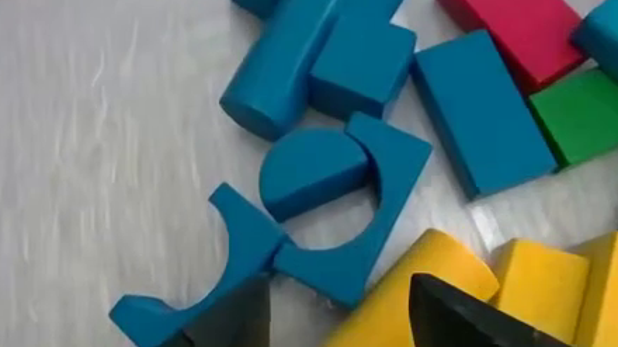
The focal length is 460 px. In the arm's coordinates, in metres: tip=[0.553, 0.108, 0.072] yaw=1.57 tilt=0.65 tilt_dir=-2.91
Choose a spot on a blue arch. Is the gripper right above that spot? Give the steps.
Blue arch: at (245, 252)
Going straight down, the gripper lands at: (349, 303)
Gap right in the image ≈ -0.033 m
Gap up in the image ≈ 0.016 m
Image right, in the arm's axes = (cos(yaw), sin(yaw)) = (cos(1.57), sin(1.57)) = (0.001, 1.000)
Image up, in the arm's axes = (-sin(yaw), cos(yaw)) = (-1.000, 0.001)
Move = gap right × image right + gap up × image up = -0.033 × (0.001, 1.000) + 0.016 × (-1.000, 0.001) = (-0.016, -0.033) m
Target = tip + move = (0.553, 0.108) + (-0.016, -0.033) = (0.537, 0.075) m
Length of the move = √((-0.016)² + (-0.033)²) = 0.037 m
Lined up (within 0.02 m)? 0.037 ≥ 0.02, so no
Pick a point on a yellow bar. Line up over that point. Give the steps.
Yellow bar: at (388, 330)
Going straight down, the gripper lands at: (349, 303)
Gap right in the image ≈ 0.012 m
Gap up in the image ≈ -0.009 m
Image right, in the arm's axes = (cos(yaw), sin(yaw)) = (cos(1.57), sin(1.57)) = (0.001, 1.000)
Image up, in the arm's axes = (-sin(yaw), cos(yaw)) = (-1.000, 0.001)
Move = gap right × image right + gap up × image up = 0.012 × (0.001, 1.000) + (-0.009) × (-1.000, 0.001) = (0.009, 0.012) m
Target = tip + move = (0.553, 0.108) + (0.009, 0.012) = (0.562, 0.120) m
Length of the move = √(0.009² + 0.012²) = 0.015 m
Already lined up (within 0.02 m)? 0.015 < 0.02, so yes
